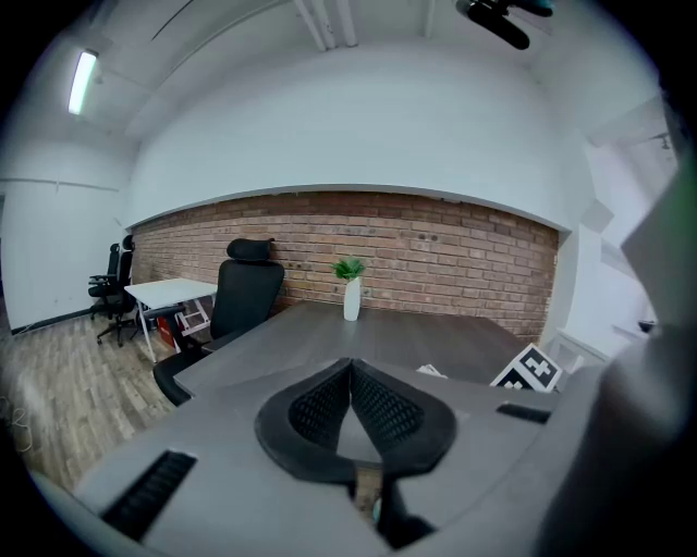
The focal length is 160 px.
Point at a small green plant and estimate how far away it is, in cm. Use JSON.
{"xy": [346, 270], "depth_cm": 71.3}
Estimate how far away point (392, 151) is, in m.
0.713
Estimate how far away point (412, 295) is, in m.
0.927
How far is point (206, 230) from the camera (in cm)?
112.3
